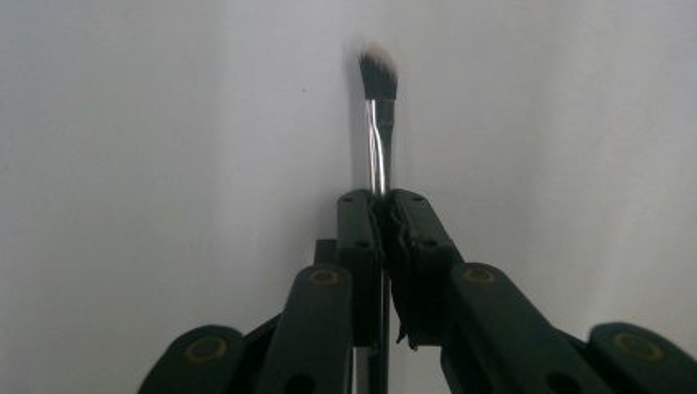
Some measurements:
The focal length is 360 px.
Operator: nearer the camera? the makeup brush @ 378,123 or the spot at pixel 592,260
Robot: the makeup brush @ 378,123
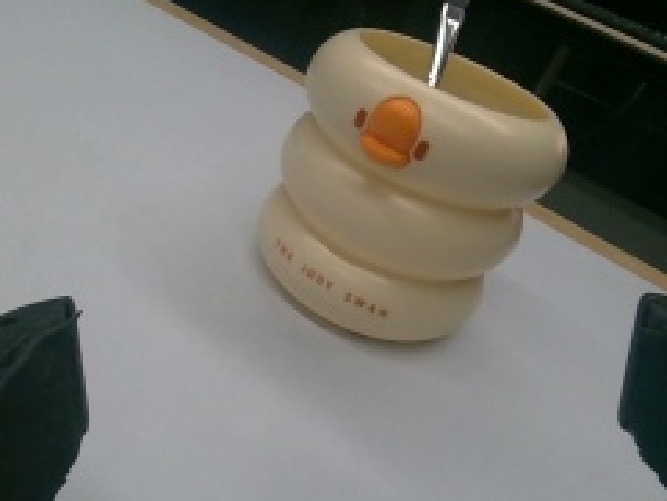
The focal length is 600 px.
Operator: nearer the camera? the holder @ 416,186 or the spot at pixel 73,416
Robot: the spot at pixel 73,416
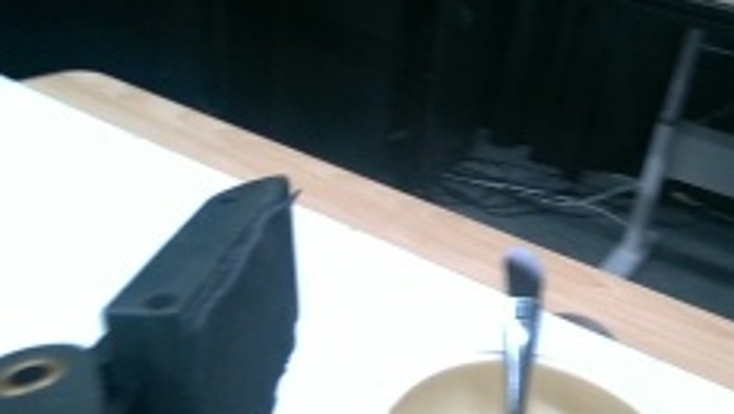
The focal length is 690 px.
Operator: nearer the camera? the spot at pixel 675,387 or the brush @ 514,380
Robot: the brush @ 514,380
